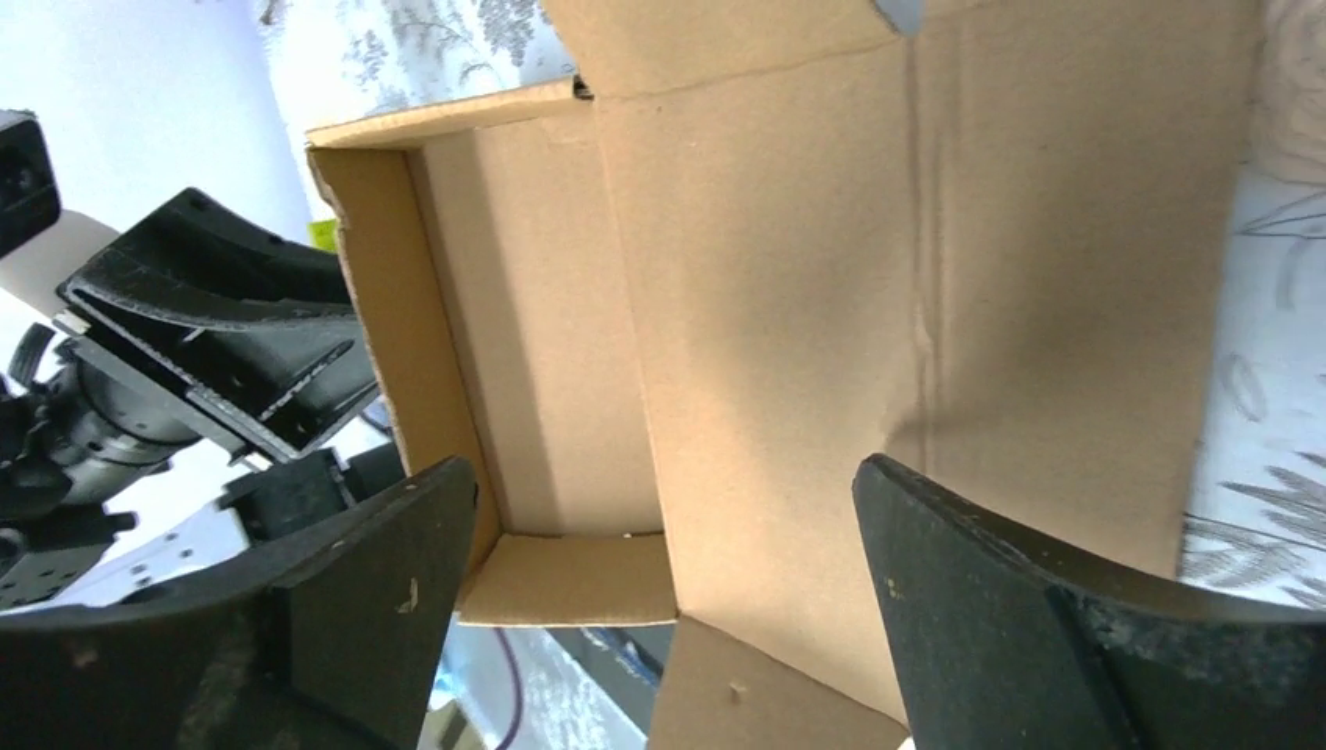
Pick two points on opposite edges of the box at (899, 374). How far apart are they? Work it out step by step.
Physical size ~ 21.4 cm
Endpoints: (379, 374), (1206, 374)
Apparent size = 1206 - 379 = 827 px
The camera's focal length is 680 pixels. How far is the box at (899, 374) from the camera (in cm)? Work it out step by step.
Depth = focal length * physical size / apparent size = 680 * 21.4 / 827 = 17.6 cm
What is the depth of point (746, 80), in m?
0.161
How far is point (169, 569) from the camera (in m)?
0.460
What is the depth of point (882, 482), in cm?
12.9
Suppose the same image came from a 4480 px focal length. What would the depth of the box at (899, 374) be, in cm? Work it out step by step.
Depth = focal length * physical size / apparent size = 4480 * 21.4 / 827 = 115.9 cm
